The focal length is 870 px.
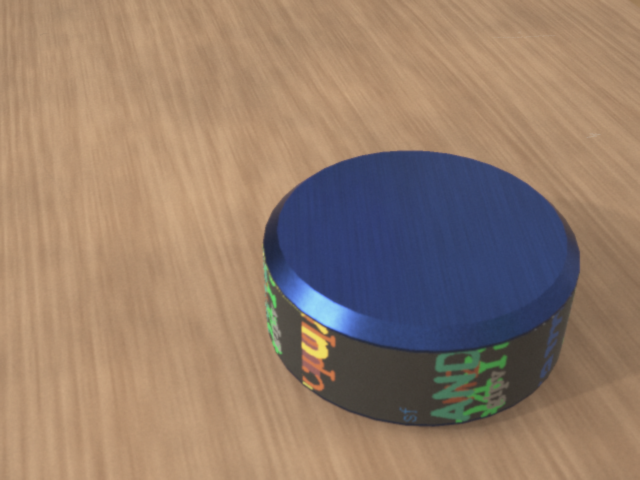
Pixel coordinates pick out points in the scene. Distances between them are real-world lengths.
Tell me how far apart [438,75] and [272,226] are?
0.555 feet

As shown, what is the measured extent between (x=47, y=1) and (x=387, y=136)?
21.1cm

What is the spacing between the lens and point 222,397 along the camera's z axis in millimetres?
231

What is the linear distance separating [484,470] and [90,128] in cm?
20.9

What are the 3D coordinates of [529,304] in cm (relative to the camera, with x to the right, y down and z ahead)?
(5.0, 1.6, 20.9)

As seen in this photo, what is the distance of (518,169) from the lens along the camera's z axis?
12.52 inches

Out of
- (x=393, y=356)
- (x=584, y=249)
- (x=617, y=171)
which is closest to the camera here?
(x=393, y=356)

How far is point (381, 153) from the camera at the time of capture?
0.262 m

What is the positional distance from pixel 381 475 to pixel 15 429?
94mm

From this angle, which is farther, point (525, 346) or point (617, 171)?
point (617, 171)

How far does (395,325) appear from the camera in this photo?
203 millimetres

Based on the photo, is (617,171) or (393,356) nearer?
(393,356)

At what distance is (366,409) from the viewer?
219mm

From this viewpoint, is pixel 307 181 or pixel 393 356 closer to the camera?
pixel 393 356

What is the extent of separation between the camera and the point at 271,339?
0.791 ft

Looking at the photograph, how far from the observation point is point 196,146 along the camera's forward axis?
33.1 cm

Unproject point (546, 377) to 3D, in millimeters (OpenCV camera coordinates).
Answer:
(60, 36, 230)

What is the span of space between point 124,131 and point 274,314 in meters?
0.142

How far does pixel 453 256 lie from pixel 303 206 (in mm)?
45

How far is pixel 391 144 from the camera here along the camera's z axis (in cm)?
33.2

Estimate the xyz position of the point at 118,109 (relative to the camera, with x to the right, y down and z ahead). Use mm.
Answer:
(-82, -53, 353)

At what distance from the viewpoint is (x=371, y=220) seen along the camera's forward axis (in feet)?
0.771

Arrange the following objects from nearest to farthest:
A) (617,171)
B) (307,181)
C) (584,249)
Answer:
(307,181)
(584,249)
(617,171)
